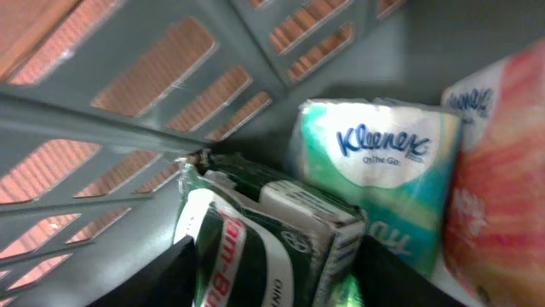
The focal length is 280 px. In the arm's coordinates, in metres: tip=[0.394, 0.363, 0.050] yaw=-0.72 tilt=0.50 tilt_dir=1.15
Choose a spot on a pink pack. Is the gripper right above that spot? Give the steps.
Pink pack: pixel (502, 188)
Where the gripper would land: (271, 251)
Offset right in the image ≈ 0.062 m
Offset up in the image ≈ 0.025 m
Image right, in the arm's axes = (cos(yaw), sin(yaw)) = (cos(-0.72), sin(-0.72)) = (0.752, -0.659)
Image up, in the arm's axes = (-sin(yaw), cos(yaw)) = (0.659, 0.752)
Move = offset right * image right + offset up * image up = 0.062 * (0.752, -0.659) + 0.025 * (0.659, 0.752) = (0.063, -0.022) m
Goal = tip + move = (0.394, 0.363) + (0.063, -0.022) = (0.457, 0.341) m
Distance to move = sqrt(0.063^2 + (-0.022)^2) = 0.067 m
Lined up (within 0.02 m)? 0.067 >= 0.02, so no
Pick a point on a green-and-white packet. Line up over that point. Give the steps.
Green-and-white packet: pixel (256, 247)
Where the gripper would land: (271, 251)
Offset right in the image ≈ 0.000 m
Offset up in the image ≈ 0.009 m
Image right, in the arm's axes = (cos(yaw), sin(yaw)) = (cos(-0.72), sin(-0.72)) = (0.752, -0.659)
Image up, in the arm's axes = (-sin(yaw), cos(yaw)) = (0.659, 0.752)
Move = offset right * image right + offset up * image up = 0.000 * (0.752, -0.659) + 0.009 * (0.659, 0.752) = (0.006, 0.007) m
Goal = tip + move = (0.394, 0.363) + (0.006, 0.007) = (0.400, 0.370) m
Distance to move = sqrt(0.006^2 + 0.007^2) = 0.009 m
Lined up to begin with (within 0.02 m)? 0.009 < 0.02, so yes
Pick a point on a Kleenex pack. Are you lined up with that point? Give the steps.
Kleenex pack: pixel (383, 170)
Where the gripper would land: (271, 251)
Offset right in the image ≈ 0.034 m
Offset up in the image ≈ 0.029 m
Image right, in the arm's axes = (cos(yaw), sin(yaw)) = (cos(-0.72), sin(-0.72)) = (0.752, -0.659)
Image up, in the arm's axes = (-sin(yaw), cos(yaw)) = (0.659, 0.752)
Move = offset right * image right + offset up * image up = 0.034 * (0.752, -0.659) + 0.029 * (0.659, 0.752) = (0.045, -0.001) m
Goal = tip + move = (0.394, 0.363) + (0.045, -0.001) = (0.439, 0.362) m
Distance to move = sqrt(0.045^2 + (-0.001)^2) = 0.045 m
Lined up (within 0.02 m)? 0.045 >= 0.02, so no
